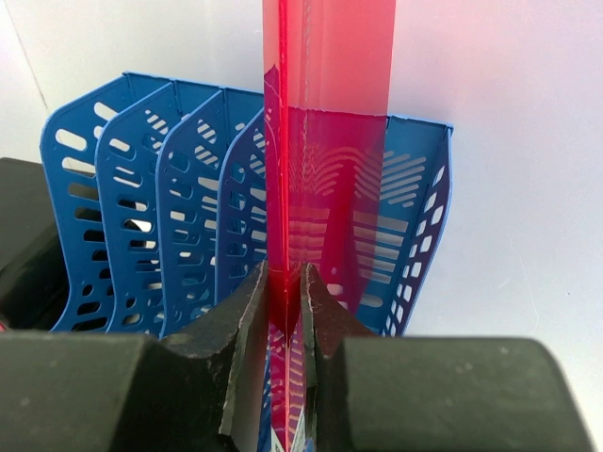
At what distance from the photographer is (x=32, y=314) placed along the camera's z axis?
0.34 metres

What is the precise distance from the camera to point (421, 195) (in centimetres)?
33.0

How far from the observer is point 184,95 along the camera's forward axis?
346 mm

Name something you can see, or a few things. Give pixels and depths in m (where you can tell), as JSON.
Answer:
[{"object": "red folder", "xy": [325, 94]}, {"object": "rack", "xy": [142, 188], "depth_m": 0.342}]

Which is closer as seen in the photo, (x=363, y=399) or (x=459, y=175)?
(x=363, y=399)

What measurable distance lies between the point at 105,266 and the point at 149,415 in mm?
396

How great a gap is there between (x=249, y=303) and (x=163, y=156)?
0.21 metres

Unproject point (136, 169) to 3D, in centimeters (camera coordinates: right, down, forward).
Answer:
(-14.9, -5.5, 32.9)

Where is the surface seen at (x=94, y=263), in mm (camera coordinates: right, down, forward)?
(-211, 32, 372)

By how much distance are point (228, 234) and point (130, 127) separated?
129mm

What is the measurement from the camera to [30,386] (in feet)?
0.10

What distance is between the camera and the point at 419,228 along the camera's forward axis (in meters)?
0.33

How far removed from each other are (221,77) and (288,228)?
13.72 inches

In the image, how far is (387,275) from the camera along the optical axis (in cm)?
37.6

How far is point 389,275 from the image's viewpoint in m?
0.38

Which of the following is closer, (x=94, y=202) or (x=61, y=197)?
(x=61, y=197)

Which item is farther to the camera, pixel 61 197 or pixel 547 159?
pixel 61 197

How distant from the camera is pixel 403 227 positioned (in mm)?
351
